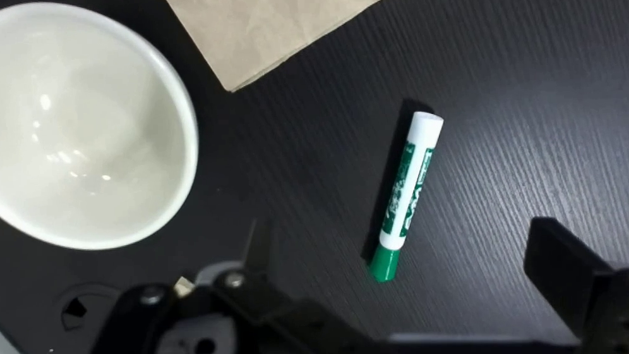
1. Estimate depth: the marker at (408, 190).
Options: 29 centimetres | 14 centimetres | 61 centimetres | 6 centimetres
29 centimetres
2. What's the camera depth reading for the spot at (348, 223)?
Options: 67 centimetres | 32 centimetres
32 centimetres
3. does the camera sit more than 20 centimetres from the spot at (460, 53)
Options: No | Yes
Yes
4. Depth to the spot at (37, 316), please.
Options: 83 centimetres | 34 centimetres | 53 centimetres
34 centimetres
5. the depth at the spot at (506, 70)?
Options: 28 centimetres | 41 centimetres
28 centimetres
6. So how far away from us is the spot at (516, 69) in this picture?
Options: 50 centimetres | 16 centimetres | 90 centimetres | 28 centimetres
28 centimetres
7. Tell me: the spot at (628, 338) or the spot at (604, 228), which is nearer the camera?
Options: the spot at (604, 228) | the spot at (628, 338)
the spot at (628, 338)
